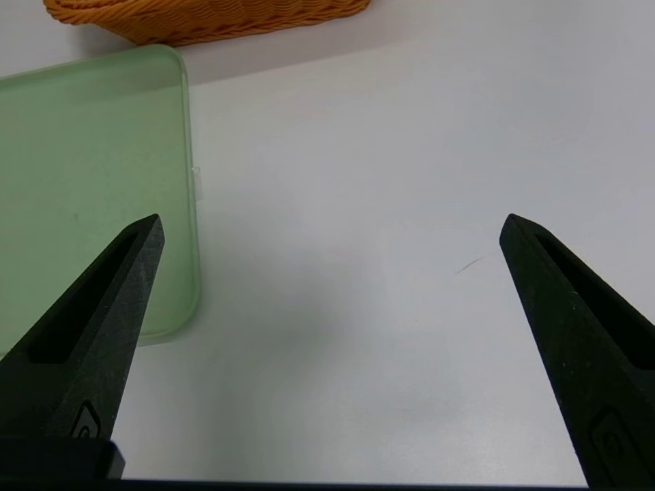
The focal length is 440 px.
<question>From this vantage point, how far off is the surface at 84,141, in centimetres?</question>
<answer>About 38.3 cm.</answer>
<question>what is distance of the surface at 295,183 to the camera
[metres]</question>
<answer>About 0.360 m from the camera.</answer>
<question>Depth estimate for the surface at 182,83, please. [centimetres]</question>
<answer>39.3 cm or so.</answer>
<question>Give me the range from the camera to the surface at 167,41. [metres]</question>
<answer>About 0.397 m from the camera.</answer>
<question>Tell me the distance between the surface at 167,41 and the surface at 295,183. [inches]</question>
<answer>~7.4 in</answer>
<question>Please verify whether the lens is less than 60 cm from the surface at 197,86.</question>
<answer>yep</answer>
